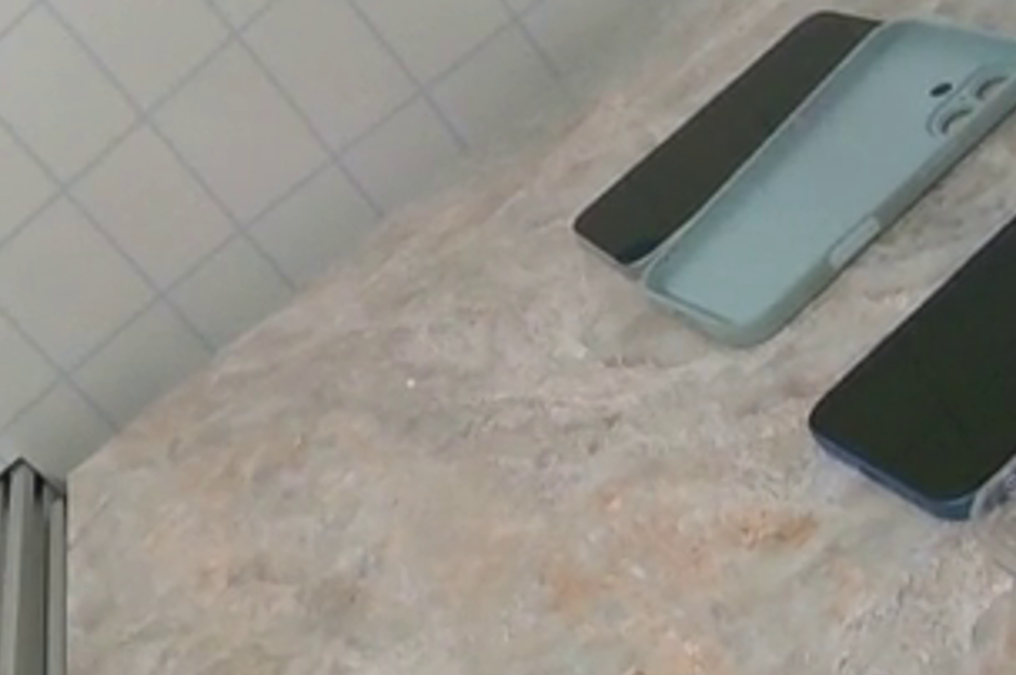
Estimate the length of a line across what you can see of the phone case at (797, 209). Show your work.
Actual size: about 15.4 cm
Endpoints: (685, 315), (984, 33)
Size in pixels = sqrt((984 - 685)^2 + (315 - 33)^2) = 411 px
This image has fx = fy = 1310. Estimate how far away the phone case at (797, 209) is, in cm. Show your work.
Distance from the camera = focal length * actual size / size in pixels = 1310 * 15.4 / 411 = 49.1 cm
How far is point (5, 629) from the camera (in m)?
0.66
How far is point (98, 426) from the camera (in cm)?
82.9
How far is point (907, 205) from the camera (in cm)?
44.9
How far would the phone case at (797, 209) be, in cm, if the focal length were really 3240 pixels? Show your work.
Distance from the camera = focal length * actual size / size in pixels = 3240 * 15.4 / 411 = 121.4 cm
